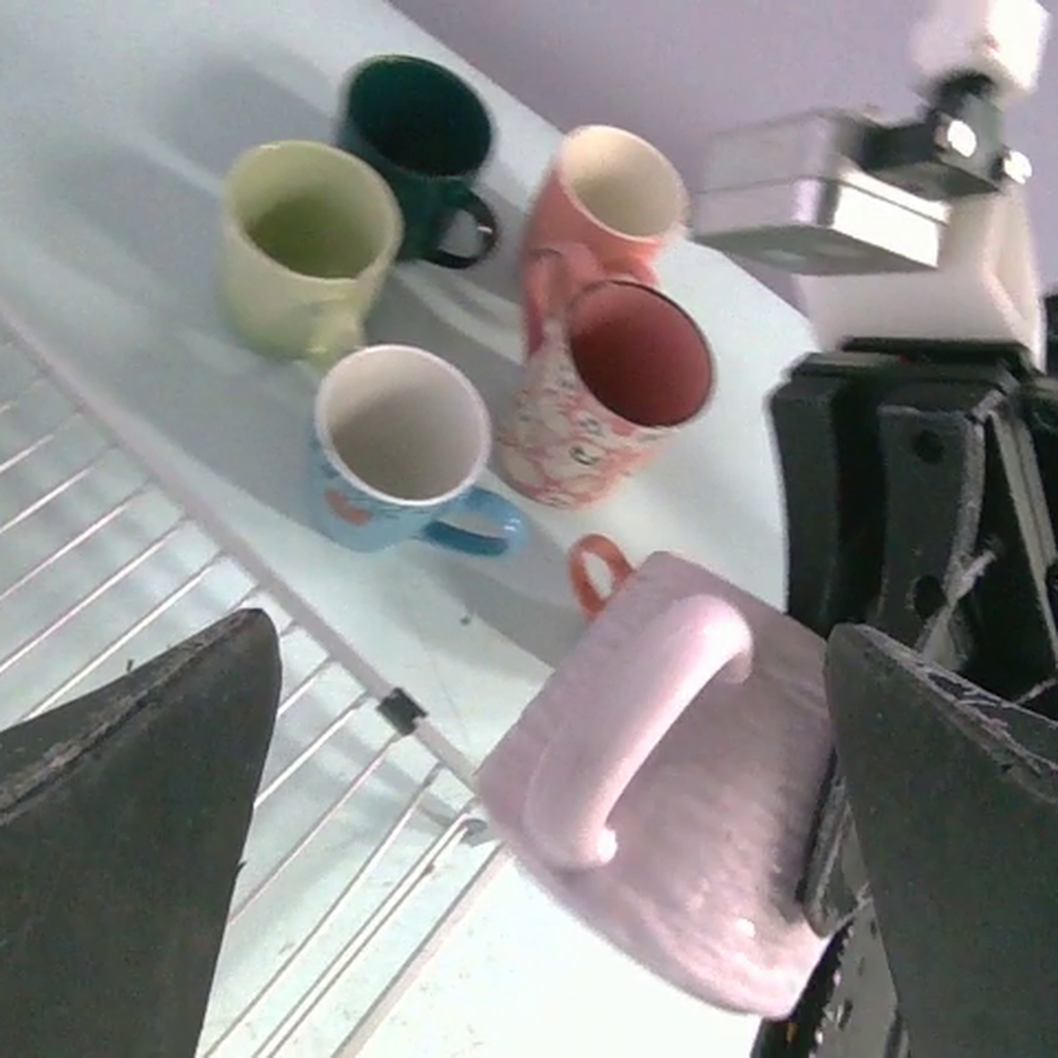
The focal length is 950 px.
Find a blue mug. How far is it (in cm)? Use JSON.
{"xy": [400, 413], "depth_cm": 49.0}
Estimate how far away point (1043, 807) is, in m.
0.082
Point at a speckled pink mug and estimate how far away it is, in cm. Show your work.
Pixel: (583, 457)
Endpoints: (589, 503), (627, 277)
Apparent span = sqrt((627 - 589)^2 + (503 - 277)^2) = 229 px
Real span ≈ 12.8 cm
Distance from the camera = focal length * real span / apparent span = 950 * 12.8 / 229 = 53.1 cm
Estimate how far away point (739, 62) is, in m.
0.650
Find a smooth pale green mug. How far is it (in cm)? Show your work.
Pixel: (309, 203)
Endpoints: (266, 354), (334, 149)
Apparent span = sqrt((334 - 266)^2 + (354 - 149)^2) = 216 px
Real span ≈ 11.5 cm
Distance from the camera = focal length * real span / apparent span = 950 * 11.5 / 216 = 50.6 cm
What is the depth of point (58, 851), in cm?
8.4
